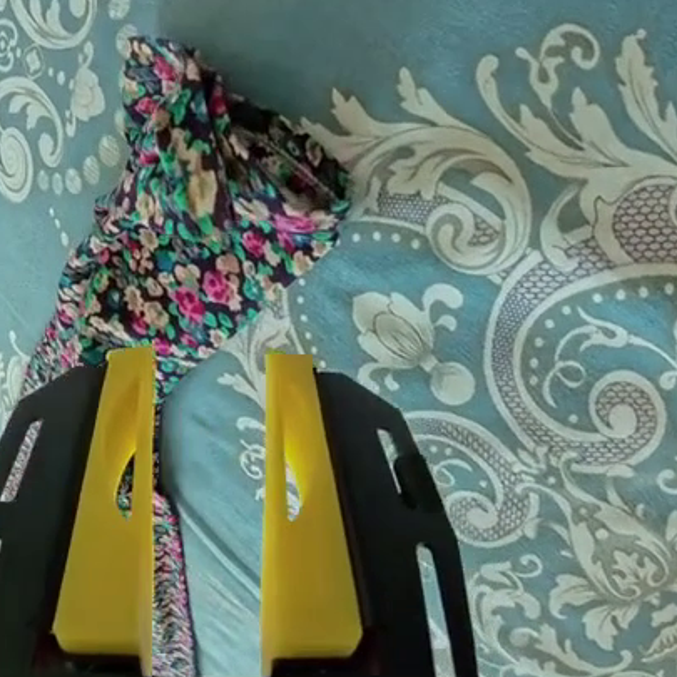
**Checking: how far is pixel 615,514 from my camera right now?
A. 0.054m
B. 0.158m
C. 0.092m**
B

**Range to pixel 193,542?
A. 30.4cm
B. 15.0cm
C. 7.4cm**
A

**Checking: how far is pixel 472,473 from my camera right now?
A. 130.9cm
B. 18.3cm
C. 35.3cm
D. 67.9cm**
B

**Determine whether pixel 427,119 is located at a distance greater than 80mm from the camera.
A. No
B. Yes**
B

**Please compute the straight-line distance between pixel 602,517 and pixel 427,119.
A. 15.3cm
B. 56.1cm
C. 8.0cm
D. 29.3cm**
A

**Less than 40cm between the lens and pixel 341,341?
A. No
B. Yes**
B

